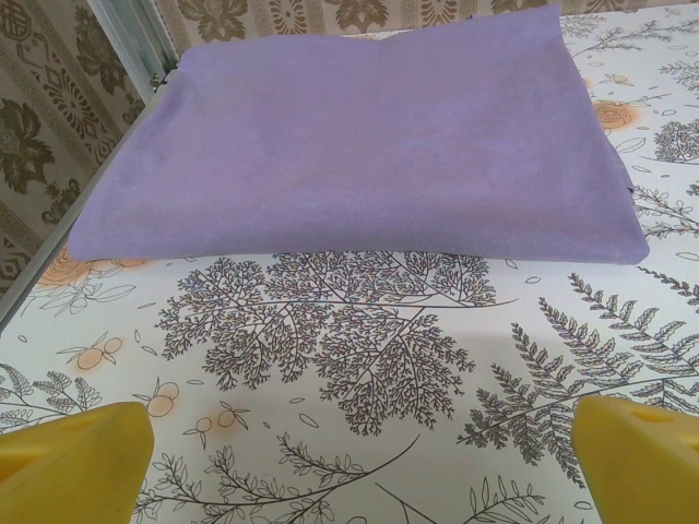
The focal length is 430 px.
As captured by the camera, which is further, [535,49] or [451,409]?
[535,49]

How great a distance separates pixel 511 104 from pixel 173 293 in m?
0.21

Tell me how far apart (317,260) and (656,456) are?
6.38 inches

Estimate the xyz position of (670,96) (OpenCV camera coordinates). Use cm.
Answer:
(19.3, -10.1, 25.7)

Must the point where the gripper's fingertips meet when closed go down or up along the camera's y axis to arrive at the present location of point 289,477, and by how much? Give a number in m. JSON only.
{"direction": "down", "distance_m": 0.042}

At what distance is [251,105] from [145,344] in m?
0.17

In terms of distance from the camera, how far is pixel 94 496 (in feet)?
0.25

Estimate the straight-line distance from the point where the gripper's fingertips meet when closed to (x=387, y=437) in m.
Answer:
0.07

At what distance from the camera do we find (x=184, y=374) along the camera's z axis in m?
0.18

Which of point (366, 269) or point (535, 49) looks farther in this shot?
point (535, 49)

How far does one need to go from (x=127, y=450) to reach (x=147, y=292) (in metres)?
0.14

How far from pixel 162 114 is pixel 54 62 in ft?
0.45

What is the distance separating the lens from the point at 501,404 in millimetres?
156

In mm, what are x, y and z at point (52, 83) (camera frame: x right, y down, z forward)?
(-239, -142, 334)

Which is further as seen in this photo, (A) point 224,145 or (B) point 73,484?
(A) point 224,145

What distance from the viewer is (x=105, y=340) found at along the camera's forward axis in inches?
7.85

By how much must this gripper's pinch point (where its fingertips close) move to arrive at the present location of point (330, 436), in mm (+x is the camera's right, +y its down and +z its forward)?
(-10, 30, 63)

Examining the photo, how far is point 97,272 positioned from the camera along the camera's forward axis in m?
0.23

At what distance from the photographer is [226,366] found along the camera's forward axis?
0.18m

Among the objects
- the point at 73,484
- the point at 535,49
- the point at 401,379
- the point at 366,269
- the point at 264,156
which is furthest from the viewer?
the point at 535,49

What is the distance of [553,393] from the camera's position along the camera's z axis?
15.5 centimetres

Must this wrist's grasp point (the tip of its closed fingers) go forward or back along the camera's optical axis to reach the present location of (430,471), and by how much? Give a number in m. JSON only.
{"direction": "forward", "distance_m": 0.051}

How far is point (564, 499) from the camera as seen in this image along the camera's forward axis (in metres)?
0.13

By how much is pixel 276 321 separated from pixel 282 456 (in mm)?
59

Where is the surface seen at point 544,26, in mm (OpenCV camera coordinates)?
(131, -162, 289)

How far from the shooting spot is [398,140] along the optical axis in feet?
0.78

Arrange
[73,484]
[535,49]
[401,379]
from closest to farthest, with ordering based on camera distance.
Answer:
[73,484], [401,379], [535,49]
